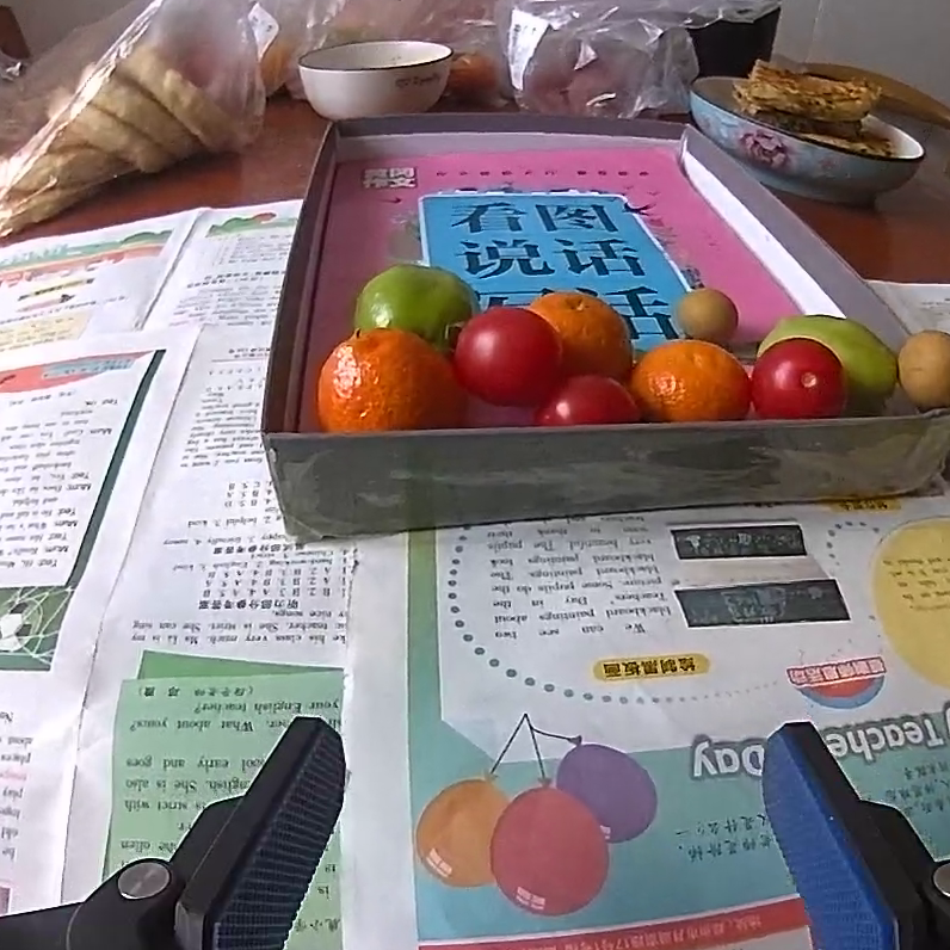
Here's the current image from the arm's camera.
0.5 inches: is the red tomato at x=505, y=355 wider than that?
Yes
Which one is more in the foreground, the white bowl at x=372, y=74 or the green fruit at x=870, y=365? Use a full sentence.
For the white bowl at x=372, y=74 versus the green fruit at x=870, y=365, closer to the camera is the green fruit.
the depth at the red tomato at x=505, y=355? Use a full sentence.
From the lens, the red tomato at x=505, y=355 is about 7.9 inches away.
